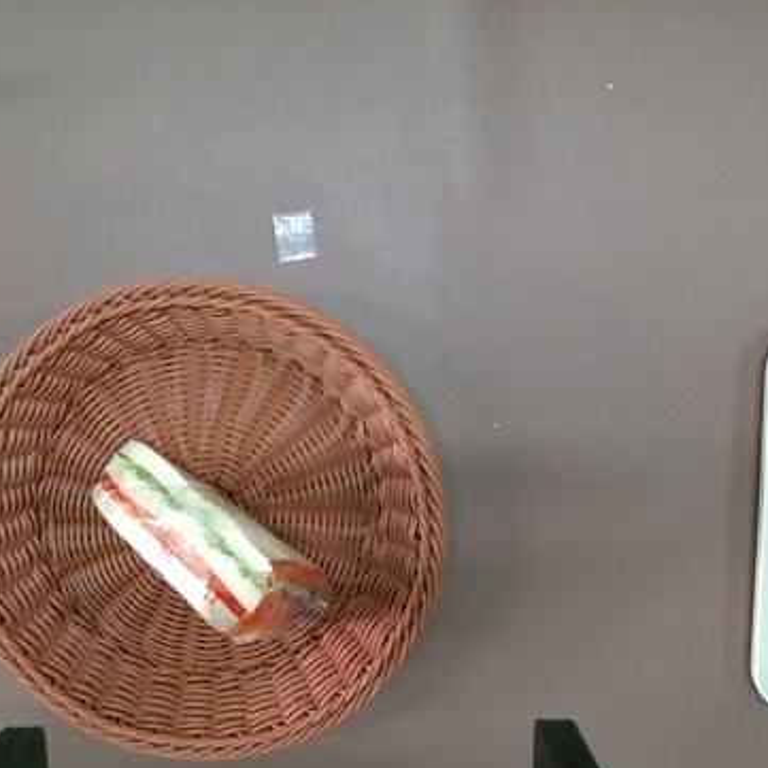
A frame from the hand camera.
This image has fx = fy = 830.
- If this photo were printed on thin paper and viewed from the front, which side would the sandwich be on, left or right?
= left
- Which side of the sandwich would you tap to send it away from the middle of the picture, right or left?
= right
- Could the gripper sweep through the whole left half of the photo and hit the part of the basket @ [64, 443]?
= yes
